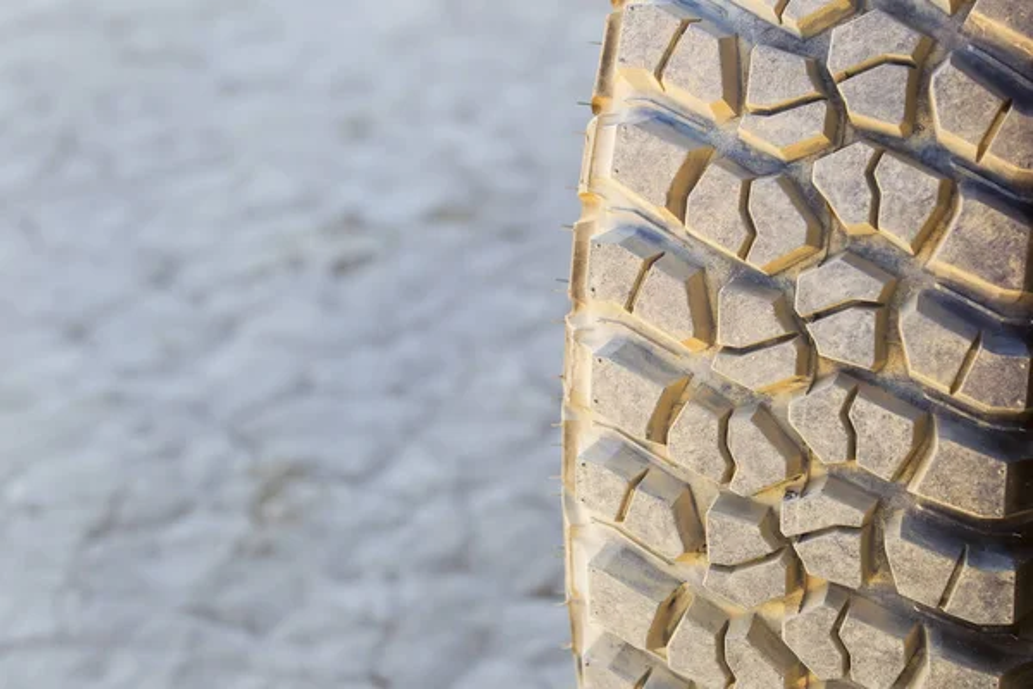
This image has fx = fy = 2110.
far object the tread block at x=630, y=596 vs the hexagonal tread block at x=963, y=109: the tread block
depth of point x=713, y=231: 94.2 centimeters
distance camera to point x=930, y=247: 88.7 centimeters
